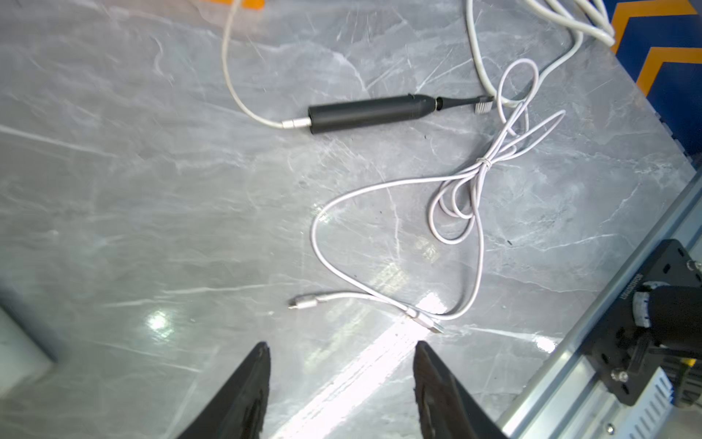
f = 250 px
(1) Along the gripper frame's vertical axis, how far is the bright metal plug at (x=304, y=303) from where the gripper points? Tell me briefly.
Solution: Shift 7.2 cm down.
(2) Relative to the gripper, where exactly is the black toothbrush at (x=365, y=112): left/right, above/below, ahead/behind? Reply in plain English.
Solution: 2.1 cm right, 6.4 cm up and 19.7 cm forward, relative to the hand.
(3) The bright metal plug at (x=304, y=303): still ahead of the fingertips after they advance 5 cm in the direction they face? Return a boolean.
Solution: true
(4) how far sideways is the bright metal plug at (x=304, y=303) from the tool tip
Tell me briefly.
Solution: That's 3.4 cm left.
